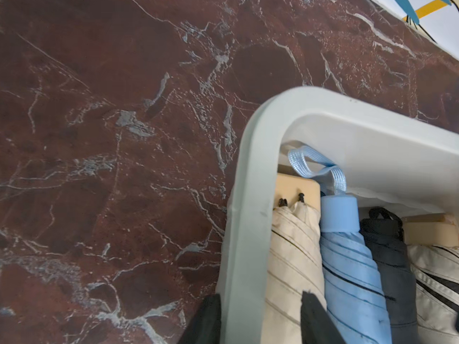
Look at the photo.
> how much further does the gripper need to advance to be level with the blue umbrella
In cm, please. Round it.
4 cm
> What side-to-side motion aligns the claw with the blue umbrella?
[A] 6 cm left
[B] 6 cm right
B
